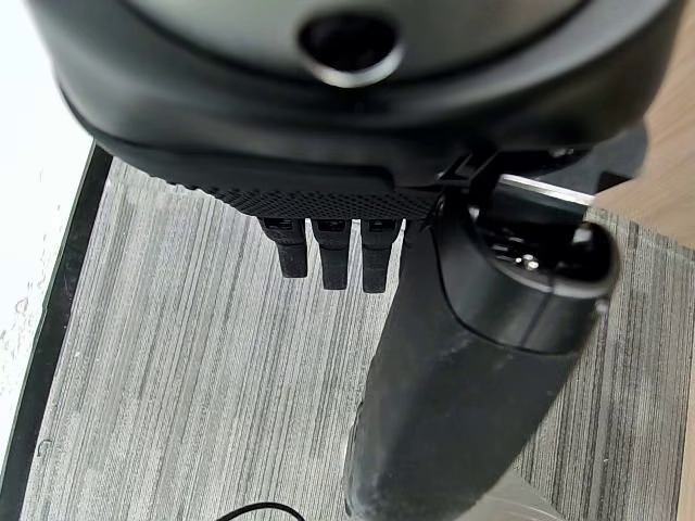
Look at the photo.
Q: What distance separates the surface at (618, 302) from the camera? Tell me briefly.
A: Roughly 23.0 inches from the viewpoint.
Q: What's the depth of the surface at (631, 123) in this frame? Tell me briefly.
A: Around 2.0 inches.
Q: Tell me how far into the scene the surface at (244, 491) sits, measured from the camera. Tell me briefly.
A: Maybe 22.8 inches.
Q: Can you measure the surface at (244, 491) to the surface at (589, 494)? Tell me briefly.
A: Somewhere around 22.7 inches.
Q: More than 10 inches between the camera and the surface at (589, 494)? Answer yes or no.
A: yes
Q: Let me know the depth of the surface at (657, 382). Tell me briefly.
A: Roughly 21.9 inches.
